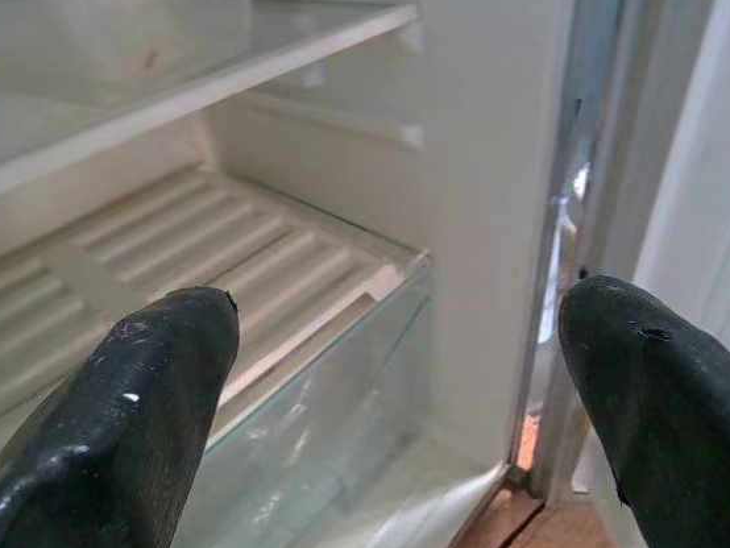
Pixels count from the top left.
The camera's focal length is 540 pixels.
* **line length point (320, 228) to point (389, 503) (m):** 0.260
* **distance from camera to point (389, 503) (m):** 0.479
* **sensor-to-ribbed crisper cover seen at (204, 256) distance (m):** 0.376
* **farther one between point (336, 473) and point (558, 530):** point (558, 530)
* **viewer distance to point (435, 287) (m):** 0.421
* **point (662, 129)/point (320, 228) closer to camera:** point (662, 129)
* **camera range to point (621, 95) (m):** 0.264
